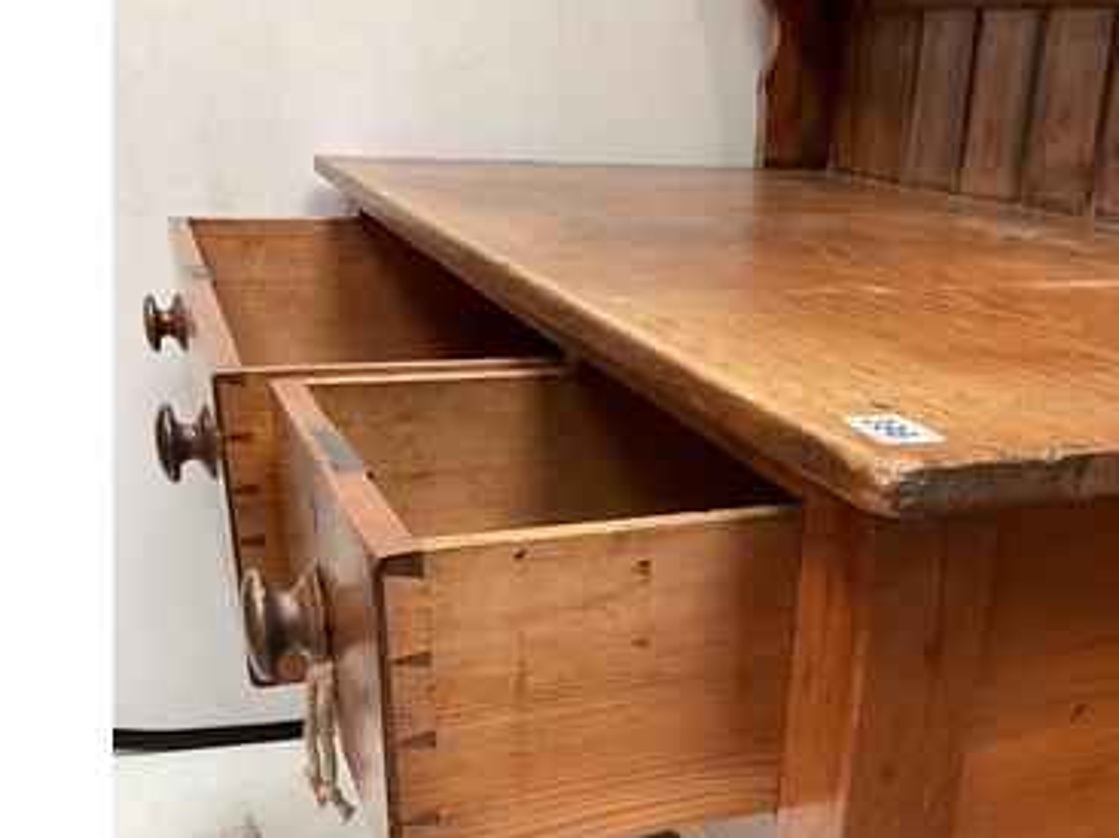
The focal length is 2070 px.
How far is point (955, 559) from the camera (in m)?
1.117
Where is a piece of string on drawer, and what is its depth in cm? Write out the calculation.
Pixel: (321, 738)
Edge pixels: (315, 665), (343, 818)
Apparent size = sqrt((343 - 315)**2 + (818 - 665)**2) = 156 px
Actual size ~ 9.5 cm
Distance from the camera = focal length * actual size / apparent size = 2070 * 9.5 / 156 = 126.1 cm
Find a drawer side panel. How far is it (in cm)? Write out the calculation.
Pixel: (586, 687)
Edge pixels: (394, 778), (794, 592)
Apparent size = sqrt((794 - 394)**2 + (778 - 592)**2) = 441 px
Actual size ~ 24.7 cm
Distance from the camera = focal length * actual size / apparent size = 2070 * 24.7 / 441 = 115.9 cm
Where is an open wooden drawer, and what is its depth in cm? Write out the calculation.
Pixel: (529, 614)
Edge pixels: (278, 443), (779, 766)
Apparent size = sqrt((779 - 278)**2 + (766 - 443)**2) = 596 px
Actual size ~ 33.9 cm
Distance from the camera = focal length * actual size / apparent size = 2070 * 33.9 / 596 = 117.7 cm
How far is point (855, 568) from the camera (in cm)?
111.7
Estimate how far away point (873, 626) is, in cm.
111.2
